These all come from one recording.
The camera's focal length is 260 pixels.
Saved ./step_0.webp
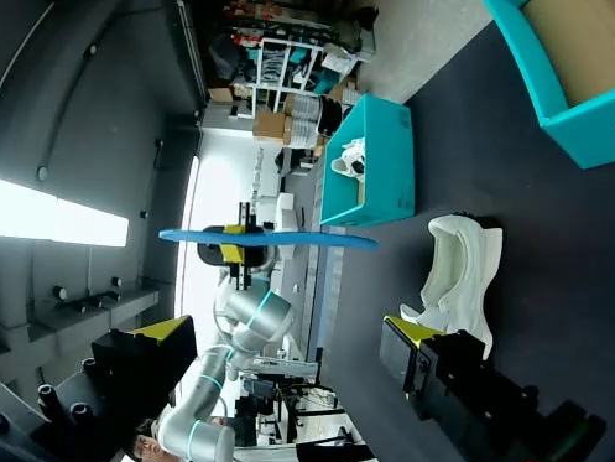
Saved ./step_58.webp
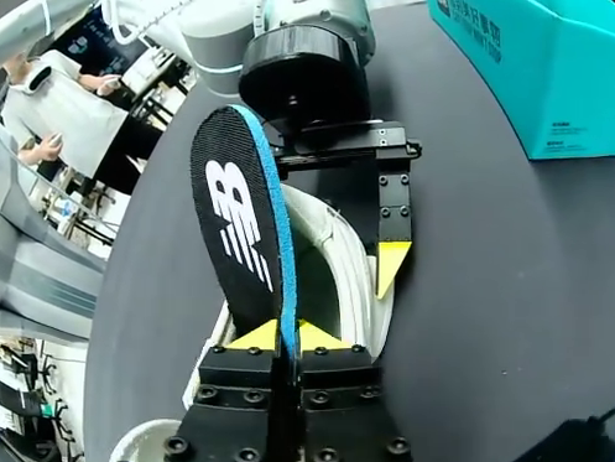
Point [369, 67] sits 0.3 metres from the camera.
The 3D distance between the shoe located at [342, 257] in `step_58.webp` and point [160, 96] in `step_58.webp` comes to 5.1 metres.
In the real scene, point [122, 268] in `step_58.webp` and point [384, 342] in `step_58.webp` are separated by 0.4 metres, point to point.
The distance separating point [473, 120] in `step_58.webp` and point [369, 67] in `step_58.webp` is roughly 0.2 metres.
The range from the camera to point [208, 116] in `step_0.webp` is 4.7 metres.
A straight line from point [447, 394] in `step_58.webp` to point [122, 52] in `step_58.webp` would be 2.9 metres long.
